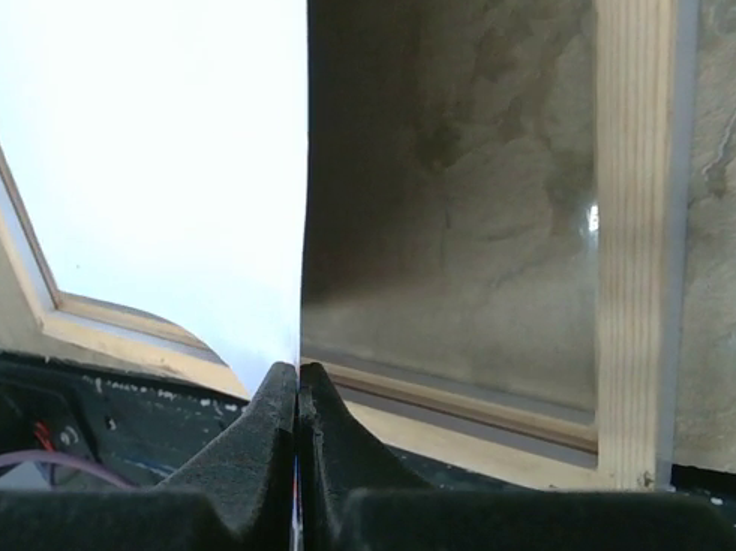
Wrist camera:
How far off is the surface at 612,183 from whoever took this picture?
[A] 12.6 inches
[B] 2.9 inches
[C] 6.1 inches
[D] 26.2 inches
Answer: [C]
What's the z-distance of the surface at 192,268 from the camera?
[A] 7.5 inches
[B] 3.4 inches
[C] 5.1 inches
[D] 11.1 inches
Answer: [D]
what depth is the surface at 315,17 at
[A] 7.7 inches
[B] 12.9 inches
[C] 4.6 inches
[D] 21.5 inches
Answer: [A]
Now find how far the surface at 108,396 is from the surface at 612,183.
[A] 13.4 inches
[B] 25.2 inches
Answer: [A]
Is the surface at 658,340 less than 16 inches out from the lens?
[A] Yes
[B] No
Answer: [A]
Is it the case that the surface at 616,154 is closer to the camera than the surface at 108,396?
[A] Yes
[B] No
Answer: [A]
What depth does the camera see the surface at 672,90 at?
[A] 0.8 inches
[B] 1.5 inches
[C] 2.9 inches
[D] 5.5 inches
Answer: [D]
